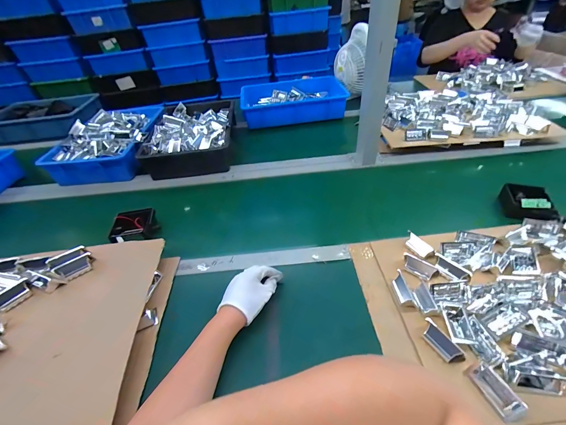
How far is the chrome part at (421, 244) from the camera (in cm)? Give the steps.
Edges: (409, 236), (434, 254)
Physical span ≈ 6.3 cm
Span in pixels = √((434 − 409)² + (254 − 236)²) = 31 px
Focal length ≈ 280 px
Depth = focal length × physical span / span in pixels = 280 × 6.3 / 31 = 56.9 cm
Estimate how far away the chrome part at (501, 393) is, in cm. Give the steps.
Edges: (472, 366), (521, 419)
Physical span ≈ 9.6 cm
Span in pixels = √((521 − 472)² + (419 − 366)²) = 72 px
Depth = focal length × physical span / span in pixels = 280 × 9.6 / 72 = 37.3 cm
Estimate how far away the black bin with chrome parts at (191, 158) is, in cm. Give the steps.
Edges: (136, 153), (231, 153)
Physical span ≈ 33.2 cm
Span in pixels = 231 − 136 = 95 px
Depth = focal length × physical span / span in pixels = 280 × 33.2 / 95 = 97.9 cm
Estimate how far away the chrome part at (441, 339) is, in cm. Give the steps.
Edges: (425, 319), (465, 359)
Physical span ≈ 8.4 cm
Span in pixels = √((465 − 425)² + (359 − 319)²) = 57 px
Depth = focal length × physical span / span in pixels = 280 × 8.4 / 57 = 41.3 cm
